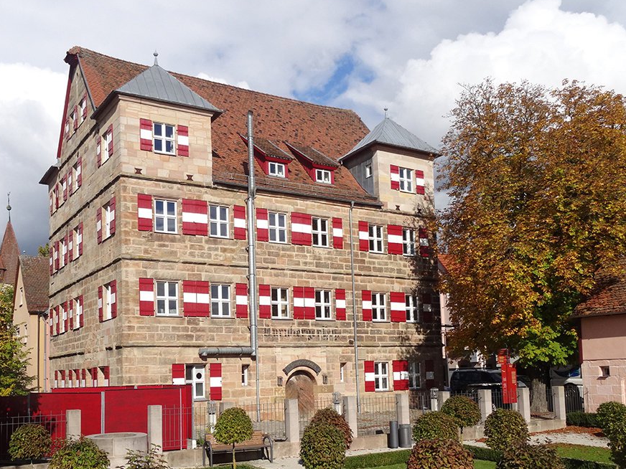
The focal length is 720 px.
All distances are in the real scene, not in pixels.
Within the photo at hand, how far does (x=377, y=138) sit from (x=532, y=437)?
625 inches

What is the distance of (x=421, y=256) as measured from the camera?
36.7m

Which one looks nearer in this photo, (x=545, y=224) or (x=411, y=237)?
(x=545, y=224)

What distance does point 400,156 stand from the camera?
119 feet

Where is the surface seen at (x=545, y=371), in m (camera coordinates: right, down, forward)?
(10.45, 6.16, 32.31)

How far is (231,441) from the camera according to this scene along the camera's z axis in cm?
1904

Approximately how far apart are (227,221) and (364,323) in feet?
27.3

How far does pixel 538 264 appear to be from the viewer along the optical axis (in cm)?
2847

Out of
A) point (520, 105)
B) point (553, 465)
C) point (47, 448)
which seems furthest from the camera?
point (520, 105)

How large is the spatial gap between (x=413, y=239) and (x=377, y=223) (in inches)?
97.3

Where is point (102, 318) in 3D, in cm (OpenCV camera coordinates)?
(-870, 345, 2932)

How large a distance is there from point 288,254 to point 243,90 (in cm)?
1050

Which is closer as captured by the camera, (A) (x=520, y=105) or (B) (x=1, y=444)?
(B) (x=1, y=444)

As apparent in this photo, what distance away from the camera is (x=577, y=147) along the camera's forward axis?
99.9 feet

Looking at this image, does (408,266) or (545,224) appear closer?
(545,224)

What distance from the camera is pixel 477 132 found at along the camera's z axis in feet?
106

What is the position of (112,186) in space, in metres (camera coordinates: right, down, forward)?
(-8.13, -1.93, 28.86)

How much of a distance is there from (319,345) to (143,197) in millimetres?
10216

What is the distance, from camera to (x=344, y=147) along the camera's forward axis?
38.4m

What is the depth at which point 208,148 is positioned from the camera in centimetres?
3033

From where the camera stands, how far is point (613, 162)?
30.3 m

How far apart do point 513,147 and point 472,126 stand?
7.93 ft

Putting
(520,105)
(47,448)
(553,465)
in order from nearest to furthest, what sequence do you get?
(553,465) → (47,448) → (520,105)
